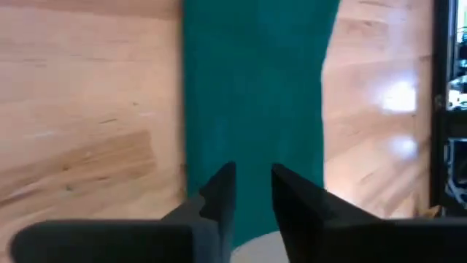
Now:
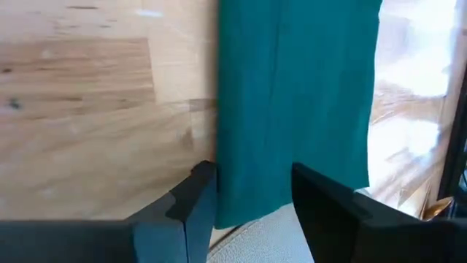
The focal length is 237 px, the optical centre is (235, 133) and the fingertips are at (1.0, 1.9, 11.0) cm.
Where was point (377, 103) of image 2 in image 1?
[340, 136]
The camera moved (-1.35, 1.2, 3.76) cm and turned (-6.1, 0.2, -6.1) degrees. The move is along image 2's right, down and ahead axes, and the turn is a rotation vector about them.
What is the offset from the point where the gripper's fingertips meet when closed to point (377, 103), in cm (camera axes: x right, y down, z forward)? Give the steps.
In image 1: (340, 136)
Lens distortion: small
Without the rotation = (340, 136) rotated by (6.1, -0.2, 6.1) degrees = (340, 122)
Disparity in x = 340 - 377 = -37 px
Pixels from centre = 340 - 235 = 105 px
Depth = (focal length * move right - pixels from centre * move ahead) / disparity = (237 * (-1.35) - 105 * 3.76) / (-37) = (-319.95 - 394.8) / (-37) = -714.75 / (-37) = 19.3 cm
Right of the camera = (x - centre x) * depth / focal length = (377 - 235) * 19.3 / 237 = 11.6 cm
Down from the camera = (y - centre y) * depth / focal length = (103 - 133) * 19.3 / 237 = -2.4 cm
Offset = (right, down, depth) - fingertips = (11.6, -2.4, 19.3) - (1.0, 1.9, 11.0) = (10.6, -4.3, 8.3) cm
Would closing now pinch that exact spot? no
